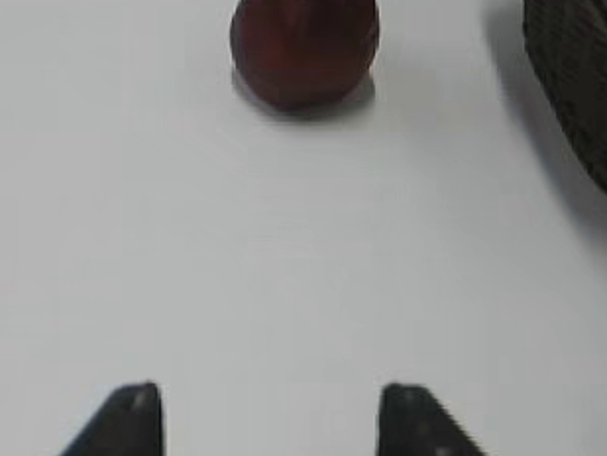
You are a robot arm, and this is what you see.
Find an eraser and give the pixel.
not in the image

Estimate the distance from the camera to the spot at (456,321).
~41 cm

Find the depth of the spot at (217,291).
~41 cm

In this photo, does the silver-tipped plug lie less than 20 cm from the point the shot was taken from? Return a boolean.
not in view

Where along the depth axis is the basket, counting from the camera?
~40 cm

